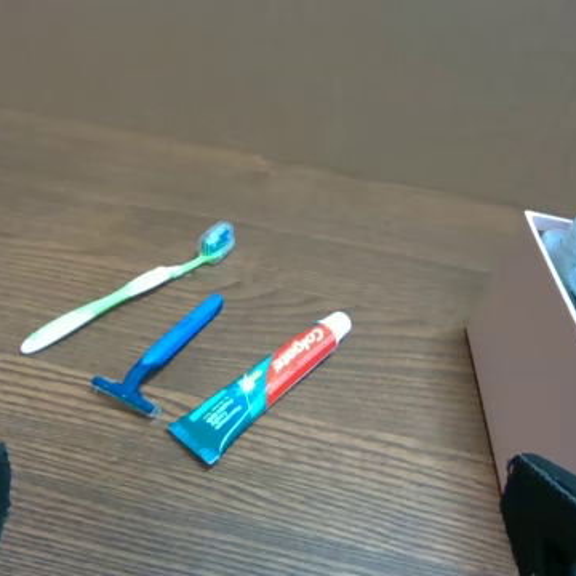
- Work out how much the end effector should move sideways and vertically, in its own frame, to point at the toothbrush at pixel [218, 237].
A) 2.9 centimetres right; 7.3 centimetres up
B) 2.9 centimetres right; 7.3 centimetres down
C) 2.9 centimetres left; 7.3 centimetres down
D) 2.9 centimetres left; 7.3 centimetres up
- C
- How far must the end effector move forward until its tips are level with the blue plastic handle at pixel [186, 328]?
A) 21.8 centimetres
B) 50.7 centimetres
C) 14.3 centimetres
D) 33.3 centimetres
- A
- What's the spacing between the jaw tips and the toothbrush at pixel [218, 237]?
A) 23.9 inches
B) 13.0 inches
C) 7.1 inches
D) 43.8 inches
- B
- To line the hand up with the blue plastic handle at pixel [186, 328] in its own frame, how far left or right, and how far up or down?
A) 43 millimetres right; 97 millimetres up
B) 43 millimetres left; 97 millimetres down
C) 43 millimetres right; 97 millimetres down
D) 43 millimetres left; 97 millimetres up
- B
